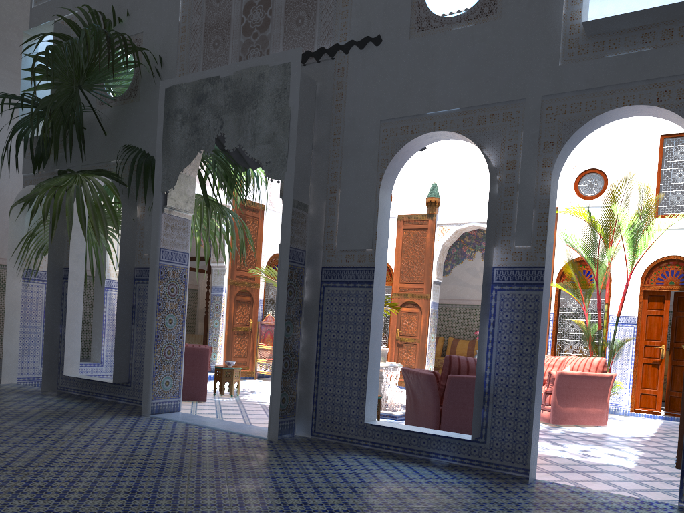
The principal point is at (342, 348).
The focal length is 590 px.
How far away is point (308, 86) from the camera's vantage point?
3741 millimetres

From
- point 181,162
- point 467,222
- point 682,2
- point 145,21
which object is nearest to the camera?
point 682,2

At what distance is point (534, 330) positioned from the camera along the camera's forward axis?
3.06m

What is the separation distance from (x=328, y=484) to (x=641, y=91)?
7.83 ft

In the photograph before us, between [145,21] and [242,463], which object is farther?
[145,21]

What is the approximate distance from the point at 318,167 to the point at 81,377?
2.72 metres

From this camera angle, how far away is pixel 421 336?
8.34 m

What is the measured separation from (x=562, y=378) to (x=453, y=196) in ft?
11.7

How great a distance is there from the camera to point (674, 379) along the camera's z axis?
686 centimetres

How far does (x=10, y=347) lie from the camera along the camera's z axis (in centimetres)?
553

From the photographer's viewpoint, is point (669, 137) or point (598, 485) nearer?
point (598, 485)

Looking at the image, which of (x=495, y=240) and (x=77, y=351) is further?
(x=77, y=351)

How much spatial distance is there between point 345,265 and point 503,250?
99 centimetres

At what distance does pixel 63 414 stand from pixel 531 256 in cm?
323

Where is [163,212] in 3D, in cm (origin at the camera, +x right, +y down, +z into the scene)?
(-127, -97, 417)

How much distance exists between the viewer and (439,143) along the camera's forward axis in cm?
830

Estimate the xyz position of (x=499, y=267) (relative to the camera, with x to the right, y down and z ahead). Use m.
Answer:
(0.85, -0.44, 3.17)

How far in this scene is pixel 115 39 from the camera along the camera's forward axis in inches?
191

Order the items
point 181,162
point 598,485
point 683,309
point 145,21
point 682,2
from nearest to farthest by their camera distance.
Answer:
point 682,2 → point 598,485 → point 181,162 → point 145,21 → point 683,309

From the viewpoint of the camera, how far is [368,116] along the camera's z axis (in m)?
3.59

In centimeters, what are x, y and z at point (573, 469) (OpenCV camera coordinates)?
(149, 78, 377)

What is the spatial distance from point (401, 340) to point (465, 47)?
545 cm

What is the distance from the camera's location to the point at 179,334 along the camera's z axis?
4380mm
